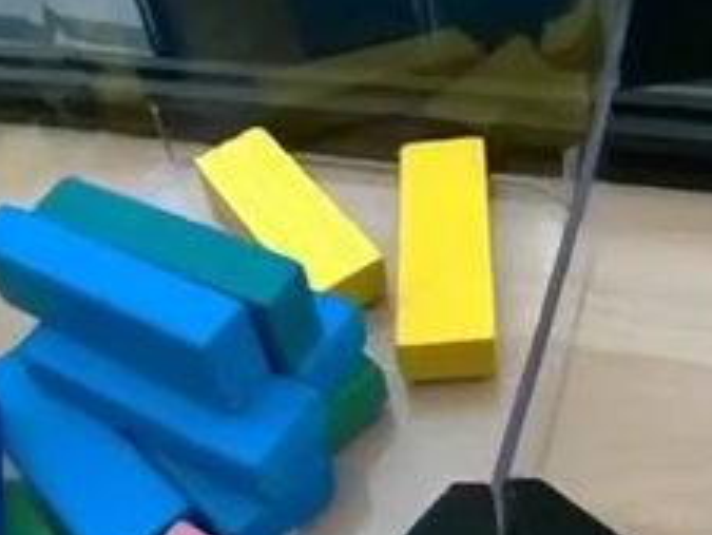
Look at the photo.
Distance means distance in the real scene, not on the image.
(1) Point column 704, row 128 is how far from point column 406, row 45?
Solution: ~87 mm.
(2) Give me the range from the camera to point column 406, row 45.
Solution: ~299 mm.
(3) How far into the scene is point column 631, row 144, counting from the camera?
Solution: ~290 mm.
